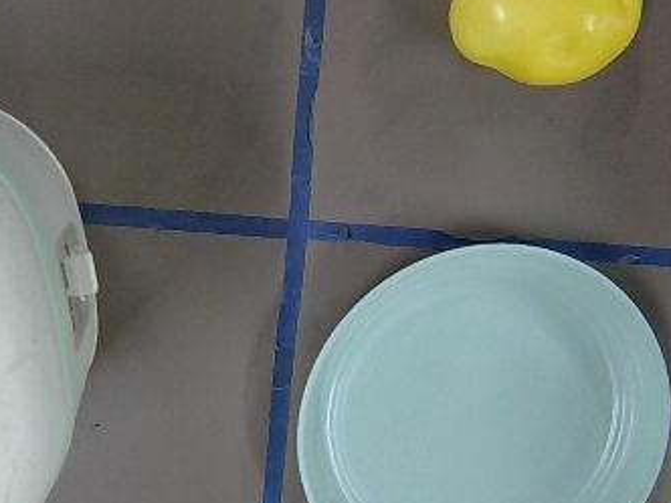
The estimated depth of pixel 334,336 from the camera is 46.4 cm.
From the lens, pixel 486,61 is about 44.5 cm away.
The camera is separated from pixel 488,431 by 50.4 cm.
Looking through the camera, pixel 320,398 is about 47.8 cm away.
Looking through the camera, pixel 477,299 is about 48.5 cm away.
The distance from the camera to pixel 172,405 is 48.5 cm.
